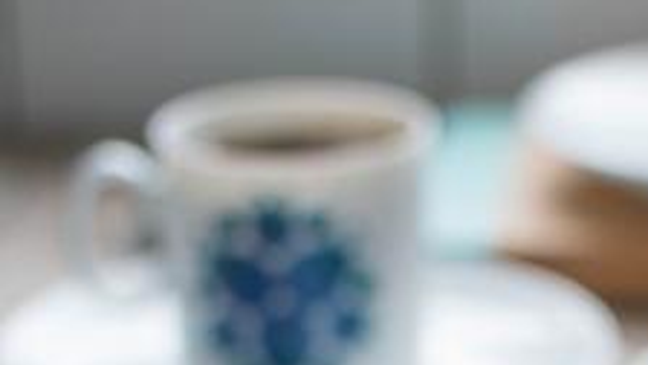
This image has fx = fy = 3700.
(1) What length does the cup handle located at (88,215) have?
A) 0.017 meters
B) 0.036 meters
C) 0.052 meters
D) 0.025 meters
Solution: B
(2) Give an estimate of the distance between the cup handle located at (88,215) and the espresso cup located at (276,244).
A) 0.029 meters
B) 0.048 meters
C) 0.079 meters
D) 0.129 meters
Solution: C
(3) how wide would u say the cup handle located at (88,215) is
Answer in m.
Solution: 0.022 meters
